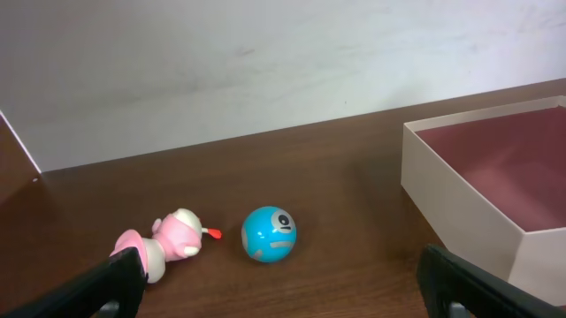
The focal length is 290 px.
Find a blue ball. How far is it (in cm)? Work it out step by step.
Position in the image: (268, 228)
Edges: (241, 234), (296, 234)
Apparent size = 296 - 241 = 55 px
Physical size ≈ 5.7 cm
Distance = focal length × physical size / apparent size = 290 × 5.7 / 55 = 30.1 cm
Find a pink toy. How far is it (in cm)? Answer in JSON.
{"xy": [173, 246], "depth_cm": 32.0}
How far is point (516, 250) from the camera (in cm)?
18.9
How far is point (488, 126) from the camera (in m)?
0.343
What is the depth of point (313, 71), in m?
0.579
